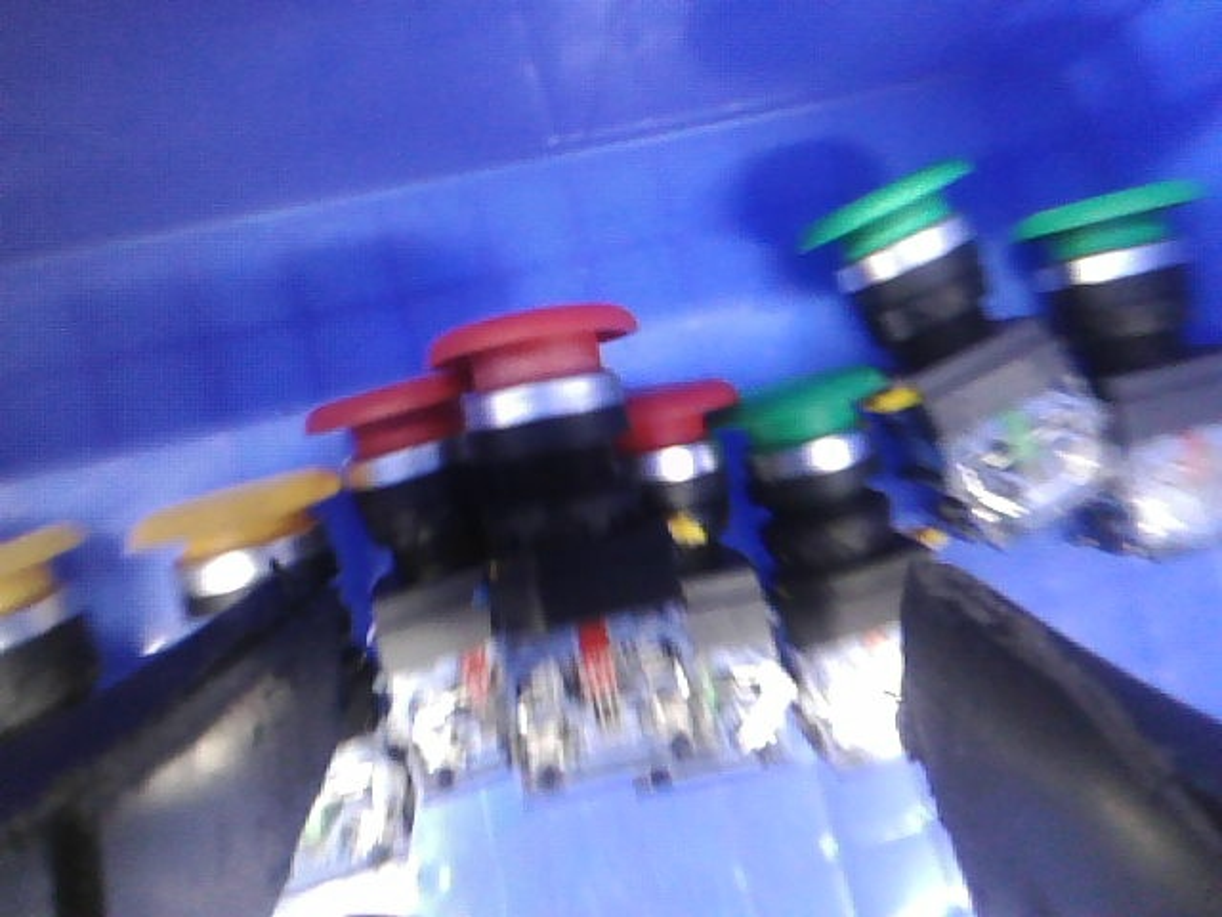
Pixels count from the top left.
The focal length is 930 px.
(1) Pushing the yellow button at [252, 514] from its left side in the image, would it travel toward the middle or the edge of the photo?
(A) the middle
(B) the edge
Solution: A
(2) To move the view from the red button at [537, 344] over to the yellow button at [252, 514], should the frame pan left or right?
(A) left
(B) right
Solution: A
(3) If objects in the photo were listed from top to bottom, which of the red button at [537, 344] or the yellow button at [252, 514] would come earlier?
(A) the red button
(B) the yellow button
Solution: A
